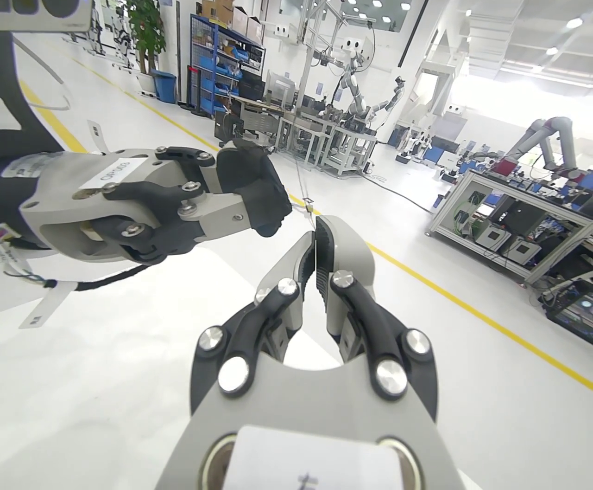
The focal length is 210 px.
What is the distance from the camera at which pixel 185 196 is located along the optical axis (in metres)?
0.108

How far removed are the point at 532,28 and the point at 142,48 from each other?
24.927 ft

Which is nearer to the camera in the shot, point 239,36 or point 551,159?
point 551,159

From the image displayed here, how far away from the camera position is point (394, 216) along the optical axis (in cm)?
310.3

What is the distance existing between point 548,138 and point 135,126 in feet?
17.161

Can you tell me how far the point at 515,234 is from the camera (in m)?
2.398

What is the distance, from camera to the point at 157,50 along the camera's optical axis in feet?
13.379

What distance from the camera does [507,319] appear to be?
5.925ft

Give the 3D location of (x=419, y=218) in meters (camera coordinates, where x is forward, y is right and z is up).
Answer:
(3.329, 1.709, 0.171)

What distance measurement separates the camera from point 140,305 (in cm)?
37.7

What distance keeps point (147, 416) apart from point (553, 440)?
1890 millimetres

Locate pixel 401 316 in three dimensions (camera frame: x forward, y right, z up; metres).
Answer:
(1.495, 0.636, -0.631)

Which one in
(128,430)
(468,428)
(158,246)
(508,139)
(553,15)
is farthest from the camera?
(508,139)

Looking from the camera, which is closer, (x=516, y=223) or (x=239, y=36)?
(x=516, y=223)

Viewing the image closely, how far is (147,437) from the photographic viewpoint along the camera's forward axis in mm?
253

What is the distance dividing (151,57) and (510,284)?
7040mm

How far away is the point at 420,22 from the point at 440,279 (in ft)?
19.901

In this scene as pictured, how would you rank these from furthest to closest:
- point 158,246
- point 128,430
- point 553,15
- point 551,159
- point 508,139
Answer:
point 508,139
point 553,15
point 551,159
point 128,430
point 158,246

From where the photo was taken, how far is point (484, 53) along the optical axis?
16.044ft

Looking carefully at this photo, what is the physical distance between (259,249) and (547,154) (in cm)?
341.1

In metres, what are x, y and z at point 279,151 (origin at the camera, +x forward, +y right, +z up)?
(4.151, -0.711, 1.557)

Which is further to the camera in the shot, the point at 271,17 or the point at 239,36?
the point at 271,17

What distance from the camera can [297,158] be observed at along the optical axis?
13.344 feet
